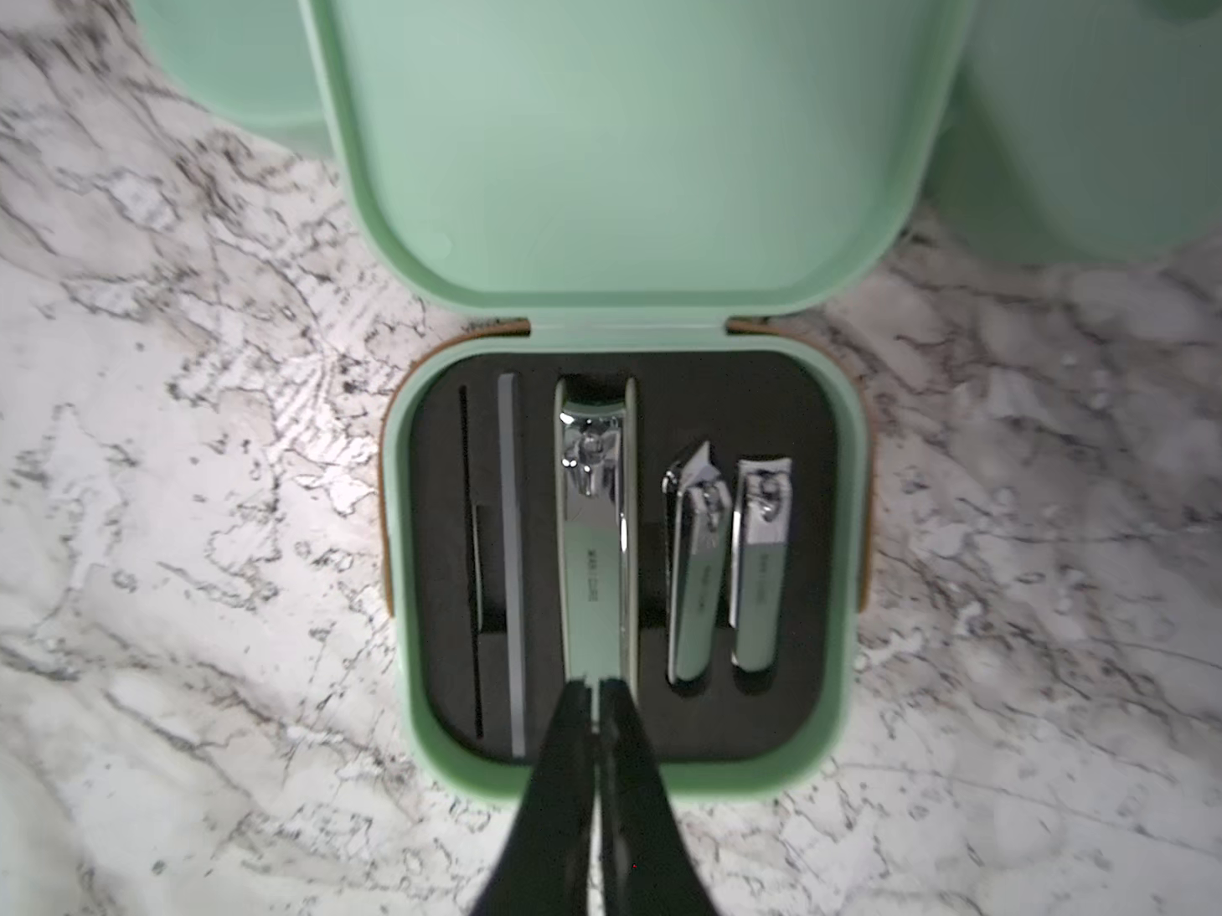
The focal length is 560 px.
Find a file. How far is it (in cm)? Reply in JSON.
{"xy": [511, 563], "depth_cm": 13.6}
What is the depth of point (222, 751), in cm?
15.6
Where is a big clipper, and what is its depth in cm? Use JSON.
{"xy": [593, 537], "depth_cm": 13.4}
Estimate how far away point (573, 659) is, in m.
0.140
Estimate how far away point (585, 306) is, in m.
0.114
